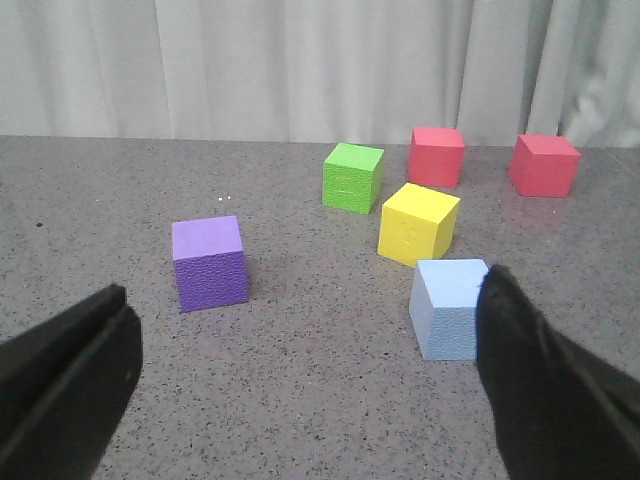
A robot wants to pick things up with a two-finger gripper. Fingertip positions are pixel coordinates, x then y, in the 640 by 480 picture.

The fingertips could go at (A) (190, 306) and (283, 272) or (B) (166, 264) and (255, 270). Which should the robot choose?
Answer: B

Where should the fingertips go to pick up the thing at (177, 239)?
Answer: [[164, 269], [253, 256]]

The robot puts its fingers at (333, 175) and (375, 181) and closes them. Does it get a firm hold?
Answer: No

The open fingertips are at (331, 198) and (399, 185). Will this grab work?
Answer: No

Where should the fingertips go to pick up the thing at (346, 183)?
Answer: [[320, 174], [389, 182]]

